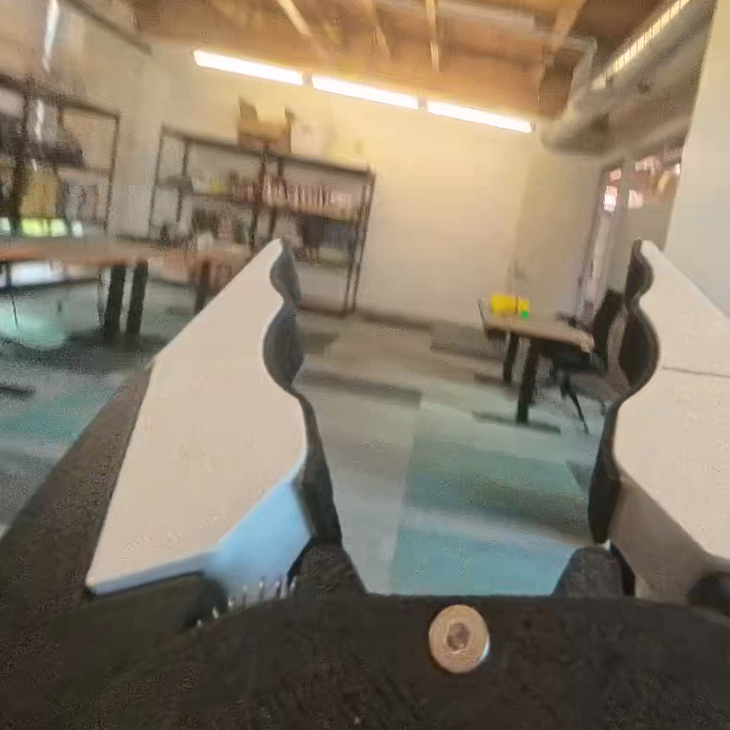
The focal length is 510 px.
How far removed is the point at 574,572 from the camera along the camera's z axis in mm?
60

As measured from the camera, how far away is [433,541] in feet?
7.007

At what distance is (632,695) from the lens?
4.8cm

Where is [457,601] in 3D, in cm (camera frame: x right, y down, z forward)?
(1.1, 2.4, 5.8)

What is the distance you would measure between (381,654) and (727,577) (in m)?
0.040

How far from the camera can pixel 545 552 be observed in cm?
212.6

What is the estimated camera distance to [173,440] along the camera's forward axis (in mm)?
85

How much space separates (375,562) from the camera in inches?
78.39

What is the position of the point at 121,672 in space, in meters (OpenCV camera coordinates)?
(-0.022, 0.029, 0.062)

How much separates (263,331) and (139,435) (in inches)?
1.06

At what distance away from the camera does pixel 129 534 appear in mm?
74

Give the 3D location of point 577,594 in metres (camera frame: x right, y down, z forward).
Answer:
(0.023, 0.024, 0.056)

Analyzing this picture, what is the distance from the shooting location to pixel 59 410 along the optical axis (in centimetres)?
290.1

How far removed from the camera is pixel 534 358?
3.428 metres
